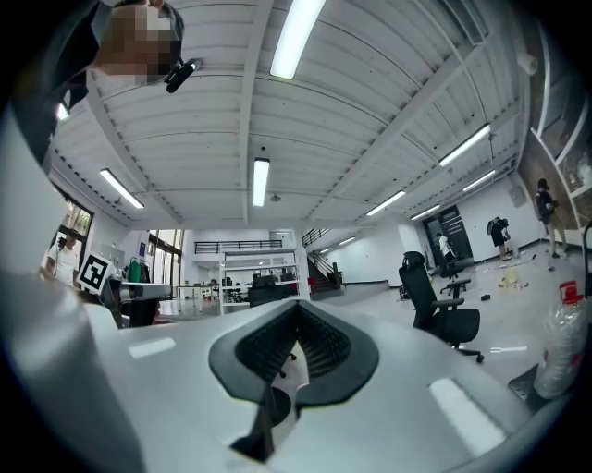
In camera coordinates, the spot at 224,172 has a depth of 209.4 centimeters.
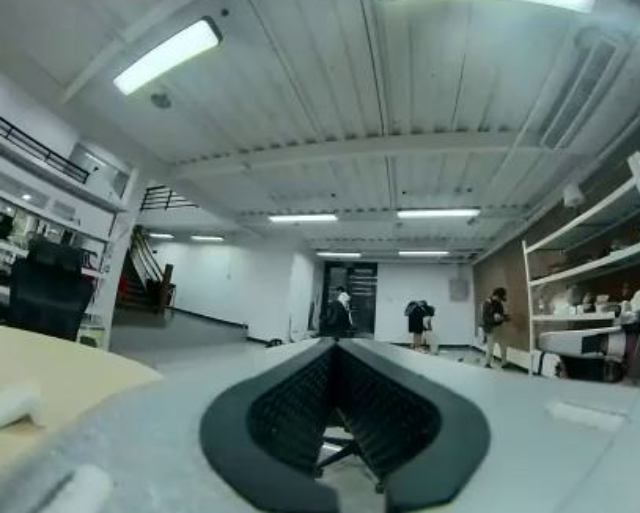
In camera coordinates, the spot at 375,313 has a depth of 596.5 centimeters.
